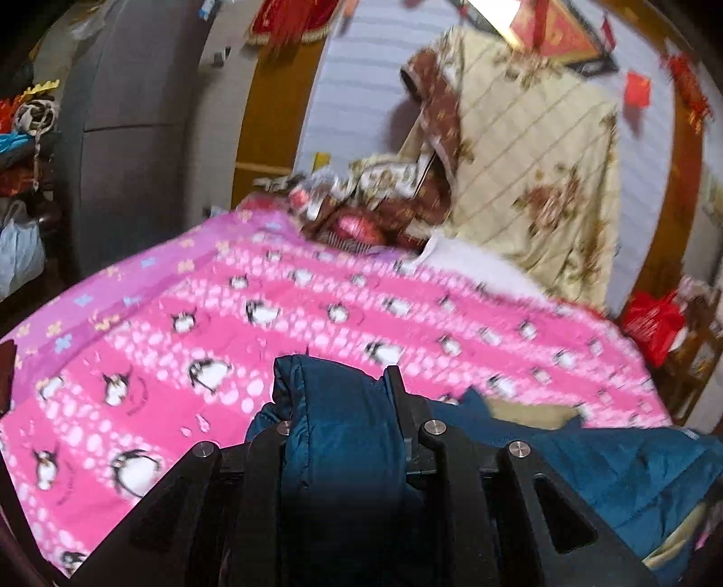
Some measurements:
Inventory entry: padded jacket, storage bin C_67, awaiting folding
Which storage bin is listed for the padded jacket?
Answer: C_67
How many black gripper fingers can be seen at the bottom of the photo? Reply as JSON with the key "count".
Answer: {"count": 2}
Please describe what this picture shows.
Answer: A black two-fingered gripper holds part of a dark teal padded garment over a bed with a pink penguin-print cover, with a floral blanket and other bedding piled at the far end.
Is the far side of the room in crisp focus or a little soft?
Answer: A little soft
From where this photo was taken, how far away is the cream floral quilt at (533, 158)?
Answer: 76.1 cm
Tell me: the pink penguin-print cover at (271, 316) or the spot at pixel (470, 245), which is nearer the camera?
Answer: The pink penguin-print cover at (271, 316)
